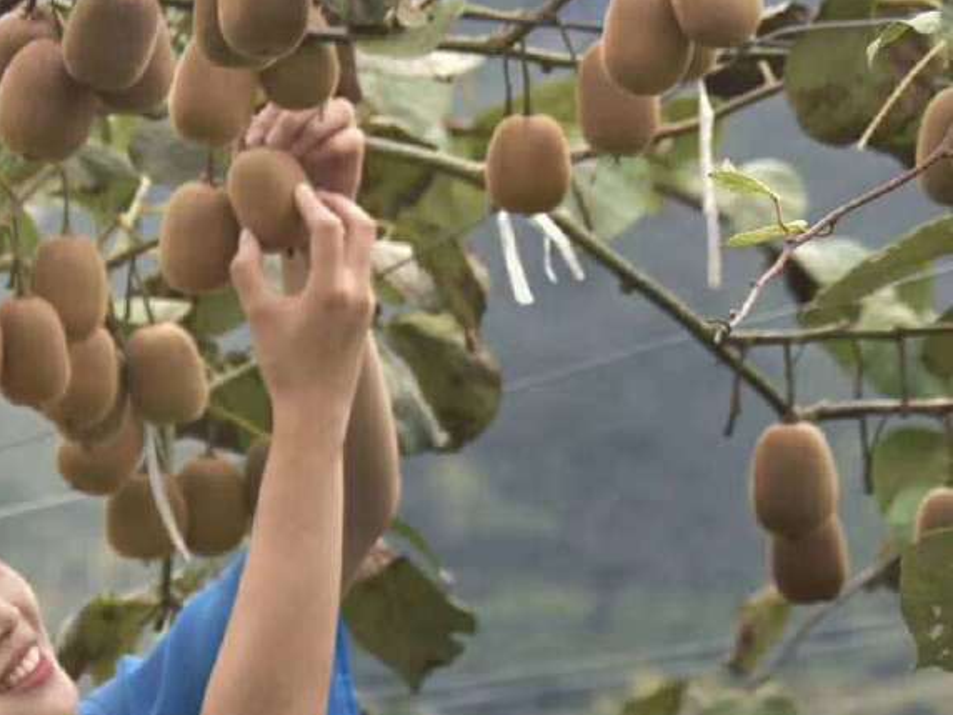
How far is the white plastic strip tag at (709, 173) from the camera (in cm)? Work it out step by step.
Endpoints: (703, 84), (715, 290)
Real span ≈ 11.1 cm
Span in pixels = √((715 − 703)² + (290 − 84)²) = 206 px
Focal length ≈ 5820 px
Distance from the camera = focal length × real span / span in pixels = 5820 × 11.1 / 206 = 313.6 cm
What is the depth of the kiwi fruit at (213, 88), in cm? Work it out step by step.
Endpoints: (172, 81), (250, 124)
Real span ≈ 5.0 cm
Span in pixels = √((250 − 172)² + (124 − 81)²) = 89 px
Distance from the camera = focal length × real span / span in pixels = 5820 × 5.0 / 89 = 327.0 cm
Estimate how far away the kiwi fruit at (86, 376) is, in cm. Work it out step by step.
Endpoints: (106, 328), (72, 438)
Real span ≈ 7.0 cm
Span in pixels = √((106 − 72)² + (438 − 328)²) = 115 px
Distance from the camera = focal length × real span / span in pixels = 5820 × 7.0 / 115 = 354.3 cm
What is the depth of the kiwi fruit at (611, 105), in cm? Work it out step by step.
Endpoints: (599, 43), (598, 154)
Real span ≈ 6.3 cm
Span in pixels = √((599 − 598)² + (154 − 43)²) = 111 px
Distance from the camera = focal length × real span / span in pixels = 5820 × 6.3 / 111 = 330.3 cm
